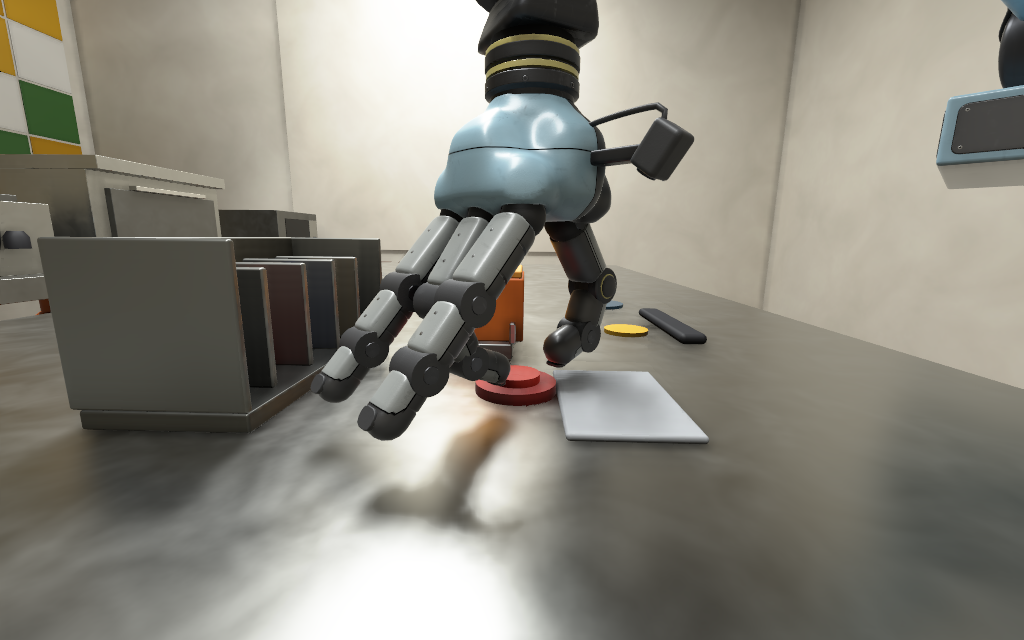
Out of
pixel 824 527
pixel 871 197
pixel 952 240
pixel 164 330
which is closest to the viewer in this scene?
pixel 824 527

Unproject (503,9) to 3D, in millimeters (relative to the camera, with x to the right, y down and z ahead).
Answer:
(-5, -179, 245)

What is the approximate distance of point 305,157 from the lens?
9.132 feet

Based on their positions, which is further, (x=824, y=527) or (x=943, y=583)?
(x=824, y=527)

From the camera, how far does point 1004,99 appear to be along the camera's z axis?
1.577 ft

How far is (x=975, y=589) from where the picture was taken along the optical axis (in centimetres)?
14.1

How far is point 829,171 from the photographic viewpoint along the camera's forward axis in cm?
228.2

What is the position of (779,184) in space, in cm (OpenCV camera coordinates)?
(171.6, -86.9, 273.0)

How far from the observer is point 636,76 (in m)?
2.650

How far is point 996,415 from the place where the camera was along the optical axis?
0.283 metres

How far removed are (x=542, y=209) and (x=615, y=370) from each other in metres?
0.187

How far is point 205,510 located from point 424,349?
0.110 metres

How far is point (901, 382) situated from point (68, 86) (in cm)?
414.7

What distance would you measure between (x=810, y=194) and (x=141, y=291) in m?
2.994

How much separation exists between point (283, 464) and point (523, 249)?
0.536 feet

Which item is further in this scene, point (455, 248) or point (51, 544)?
point (455, 248)

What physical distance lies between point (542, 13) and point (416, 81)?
2851 millimetres

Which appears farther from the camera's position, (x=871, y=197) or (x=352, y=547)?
(x=871, y=197)

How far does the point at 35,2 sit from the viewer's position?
247.7cm

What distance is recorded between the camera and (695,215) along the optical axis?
279.7cm

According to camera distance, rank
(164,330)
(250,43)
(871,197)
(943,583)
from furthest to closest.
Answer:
(250,43), (871,197), (164,330), (943,583)

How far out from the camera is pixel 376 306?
24.8 centimetres

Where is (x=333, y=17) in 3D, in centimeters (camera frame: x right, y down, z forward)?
(-109.9, -186.2, 262.1)
